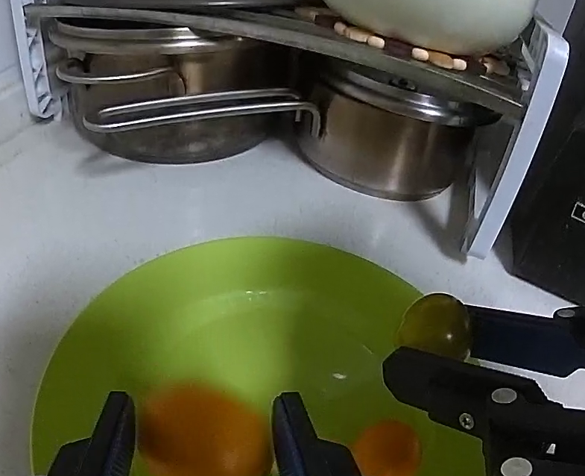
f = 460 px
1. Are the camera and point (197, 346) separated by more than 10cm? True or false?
true
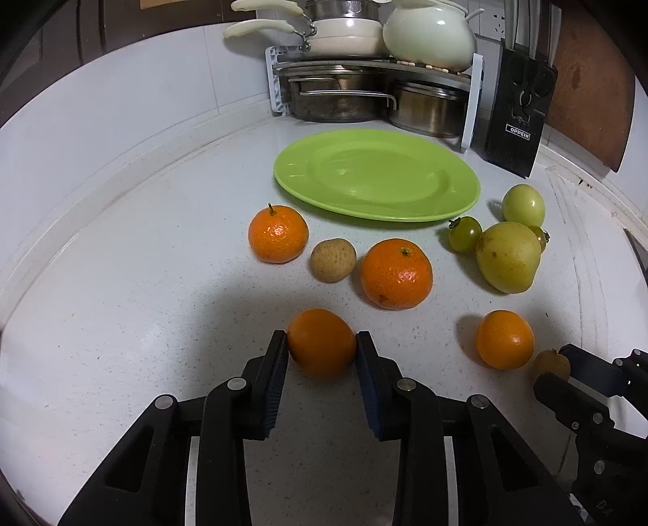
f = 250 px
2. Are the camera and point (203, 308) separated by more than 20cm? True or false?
false
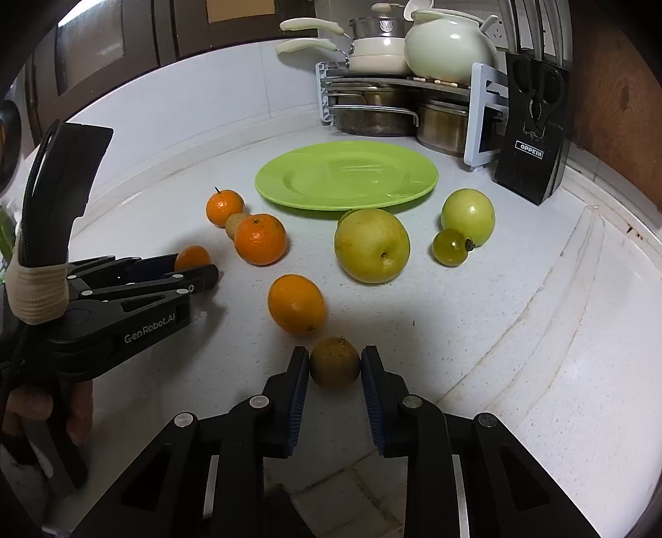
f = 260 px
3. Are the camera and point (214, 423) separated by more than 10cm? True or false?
false
